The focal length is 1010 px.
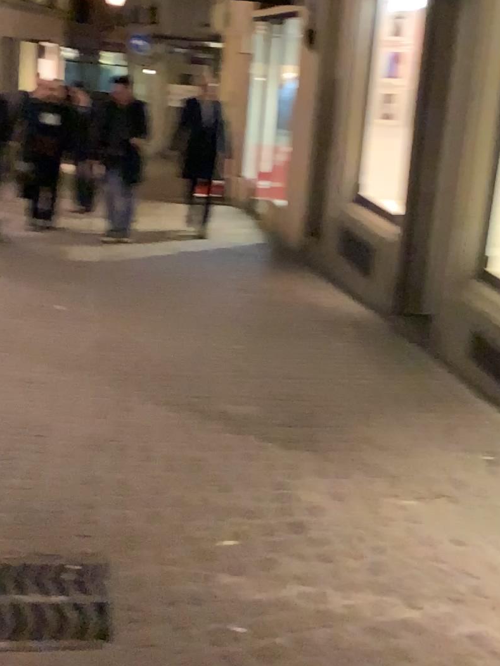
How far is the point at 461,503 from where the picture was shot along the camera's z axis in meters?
3.51

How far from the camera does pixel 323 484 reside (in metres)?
3.68

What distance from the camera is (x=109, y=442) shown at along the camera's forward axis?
13.2 ft

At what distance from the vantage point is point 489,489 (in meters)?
3.64

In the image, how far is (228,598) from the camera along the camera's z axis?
282cm

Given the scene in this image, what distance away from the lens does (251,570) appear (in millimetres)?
2994

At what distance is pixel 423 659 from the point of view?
2.52m
